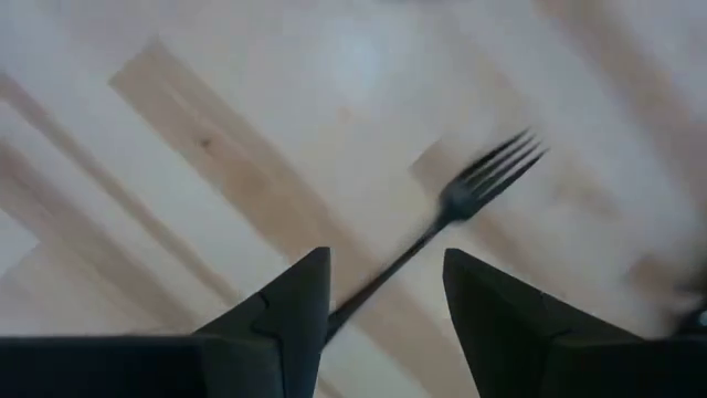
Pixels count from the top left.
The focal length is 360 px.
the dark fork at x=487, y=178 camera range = 22.5 centimeters
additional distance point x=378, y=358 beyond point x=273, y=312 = 16.0 centimeters
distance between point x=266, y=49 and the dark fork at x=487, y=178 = 15.5 centimeters
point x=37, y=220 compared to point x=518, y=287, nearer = Point x=518, y=287
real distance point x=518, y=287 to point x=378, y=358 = 17.1 centimeters
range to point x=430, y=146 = 22.0 centimeters
